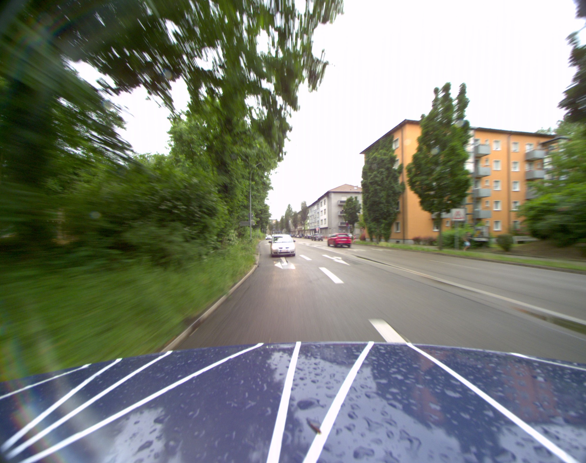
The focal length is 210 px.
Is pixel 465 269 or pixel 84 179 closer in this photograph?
pixel 84 179

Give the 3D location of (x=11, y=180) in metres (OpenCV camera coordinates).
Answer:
(-6.27, -1.13, 5.02)

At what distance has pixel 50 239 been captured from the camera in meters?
5.01

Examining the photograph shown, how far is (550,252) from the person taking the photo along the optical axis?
1172 cm

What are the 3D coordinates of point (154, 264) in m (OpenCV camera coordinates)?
(-3.61, 0.87, 5.75)

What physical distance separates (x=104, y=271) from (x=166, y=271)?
1.28 meters

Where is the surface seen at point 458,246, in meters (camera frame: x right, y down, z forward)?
(13.26, 1.22, 16.79)

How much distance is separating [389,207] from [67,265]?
84.4 ft

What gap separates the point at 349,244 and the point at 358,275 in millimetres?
12624

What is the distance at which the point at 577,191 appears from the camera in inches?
419

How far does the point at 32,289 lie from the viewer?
13.0 ft

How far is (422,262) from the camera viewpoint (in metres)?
11.3

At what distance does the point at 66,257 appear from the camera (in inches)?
219

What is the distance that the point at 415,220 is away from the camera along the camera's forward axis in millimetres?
26352

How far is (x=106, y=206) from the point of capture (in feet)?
23.8

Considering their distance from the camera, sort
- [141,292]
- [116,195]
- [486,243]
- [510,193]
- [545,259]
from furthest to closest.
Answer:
[510,193], [486,243], [545,259], [116,195], [141,292]

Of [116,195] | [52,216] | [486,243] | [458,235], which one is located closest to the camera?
[52,216]

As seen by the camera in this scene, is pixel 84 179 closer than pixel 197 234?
No

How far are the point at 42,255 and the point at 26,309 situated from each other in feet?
8.67

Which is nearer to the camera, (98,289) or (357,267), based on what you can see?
(98,289)

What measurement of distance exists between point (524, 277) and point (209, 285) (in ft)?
34.1

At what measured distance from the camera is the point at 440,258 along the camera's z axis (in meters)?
13.4

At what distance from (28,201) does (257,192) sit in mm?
21112
